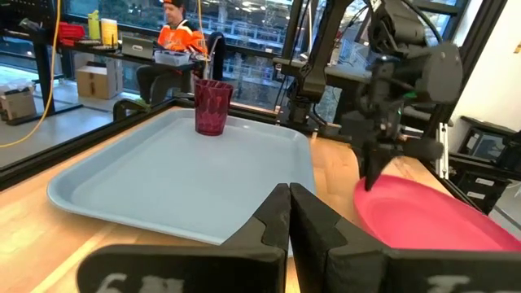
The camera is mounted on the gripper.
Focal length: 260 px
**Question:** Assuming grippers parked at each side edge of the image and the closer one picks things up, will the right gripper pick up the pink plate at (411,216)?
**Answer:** Yes

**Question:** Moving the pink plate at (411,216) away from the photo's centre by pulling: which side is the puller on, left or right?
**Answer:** Right

